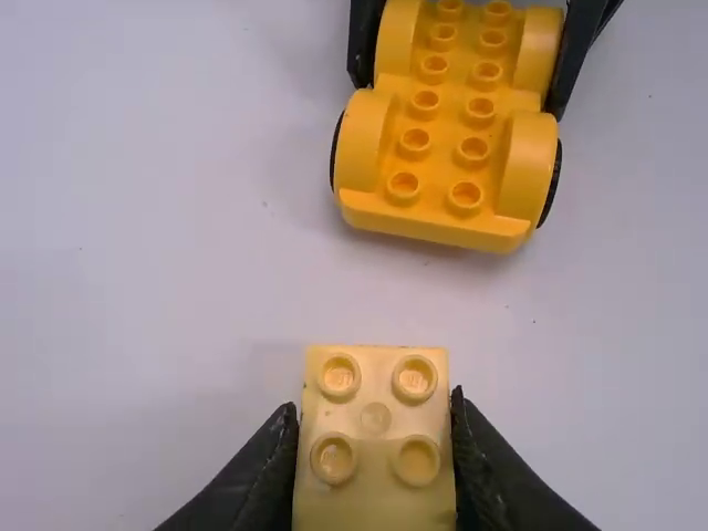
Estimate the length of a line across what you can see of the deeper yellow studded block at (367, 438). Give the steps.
Physical size ≈ 3.0 cm
Endpoints: (300, 438), (449, 438)
Size in pixels = 449 - 300 = 149 px
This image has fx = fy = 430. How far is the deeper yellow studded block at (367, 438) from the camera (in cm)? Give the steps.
Distance = focal length * physical size / size in pixels = 430 * 3.0 / 149 = 8.7 cm
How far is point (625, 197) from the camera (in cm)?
14.4
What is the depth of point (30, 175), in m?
0.143
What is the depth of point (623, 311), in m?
0.125
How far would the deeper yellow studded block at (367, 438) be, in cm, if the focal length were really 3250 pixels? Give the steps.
Distance = focal length * physical size / size in pixels = 3250 * 3.0 / 149 = 65.4 cm
